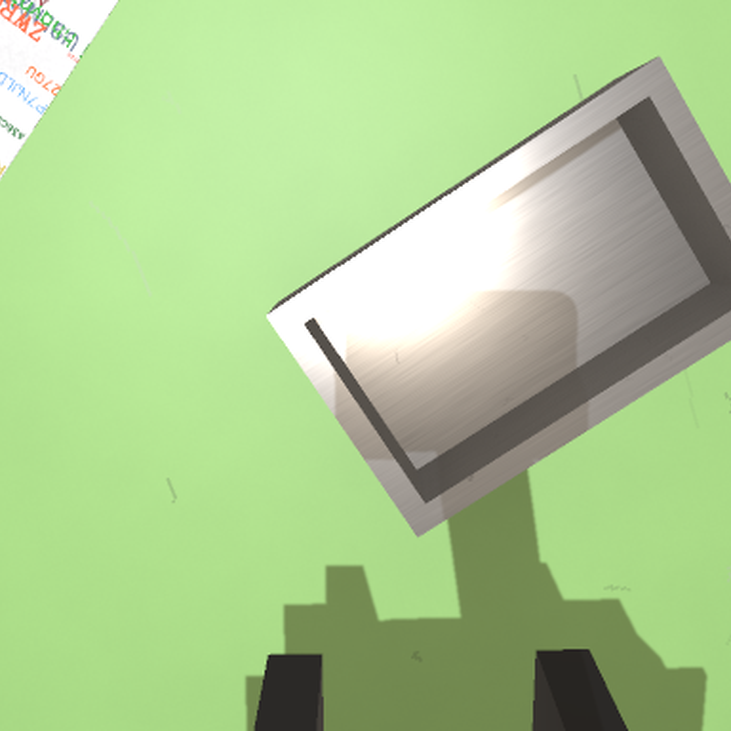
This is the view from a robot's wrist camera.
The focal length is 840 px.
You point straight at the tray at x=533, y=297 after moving 3cm right and 5cm up.
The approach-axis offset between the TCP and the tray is 7cm.
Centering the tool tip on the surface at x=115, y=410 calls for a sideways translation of 7cm left.
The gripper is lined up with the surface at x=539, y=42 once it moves 3cm right and 11cm up.
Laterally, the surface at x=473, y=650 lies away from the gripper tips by 2cm right.
